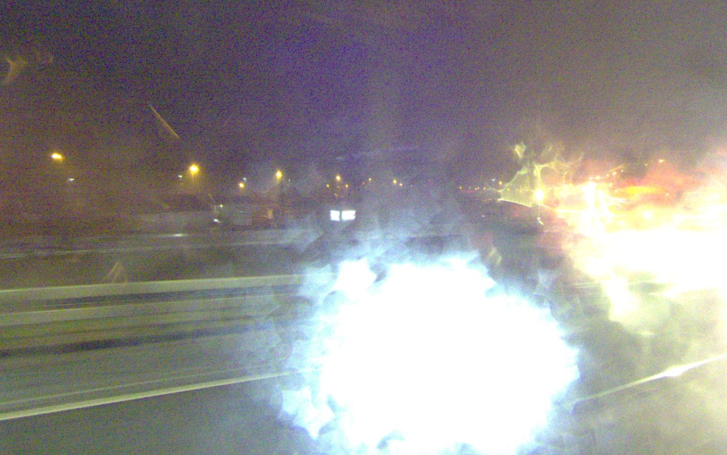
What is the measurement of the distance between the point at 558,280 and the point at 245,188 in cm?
776

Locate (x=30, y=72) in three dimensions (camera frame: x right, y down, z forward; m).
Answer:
(-6.80, -3.04, 10.32)

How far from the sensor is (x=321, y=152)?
16.8 m

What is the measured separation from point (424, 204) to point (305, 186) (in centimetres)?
453

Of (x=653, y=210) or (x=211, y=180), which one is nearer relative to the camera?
(x=211, y=180)

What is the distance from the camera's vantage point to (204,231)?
9587 mm

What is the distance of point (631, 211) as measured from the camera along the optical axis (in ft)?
59.6

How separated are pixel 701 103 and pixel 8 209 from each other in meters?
17.6

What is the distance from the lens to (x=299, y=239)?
1038 cm

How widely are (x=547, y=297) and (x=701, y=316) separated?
1647 mm

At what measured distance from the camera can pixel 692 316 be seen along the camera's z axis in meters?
3.87

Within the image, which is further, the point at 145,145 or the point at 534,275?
the point at 145,145

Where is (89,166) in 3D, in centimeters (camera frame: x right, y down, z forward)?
(-673, -146, 1241)

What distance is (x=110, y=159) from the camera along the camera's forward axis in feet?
34.7

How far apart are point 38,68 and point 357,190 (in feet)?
34.8

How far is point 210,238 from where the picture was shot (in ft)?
36.5

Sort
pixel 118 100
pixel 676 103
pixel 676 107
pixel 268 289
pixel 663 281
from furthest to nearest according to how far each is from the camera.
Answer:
pixel 676 107 > pixel 676 103 > pixel 118 100 > pixel 268 289 > pixel 663 281

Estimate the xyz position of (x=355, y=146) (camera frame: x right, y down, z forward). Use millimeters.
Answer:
(-270, -2866, 17644)

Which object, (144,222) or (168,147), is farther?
(168,147)

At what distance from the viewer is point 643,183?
20799mm

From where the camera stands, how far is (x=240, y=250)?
30.3ft

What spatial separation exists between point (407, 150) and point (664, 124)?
341 inches

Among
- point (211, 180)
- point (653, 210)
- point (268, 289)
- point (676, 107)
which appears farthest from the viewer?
point (653, 210)
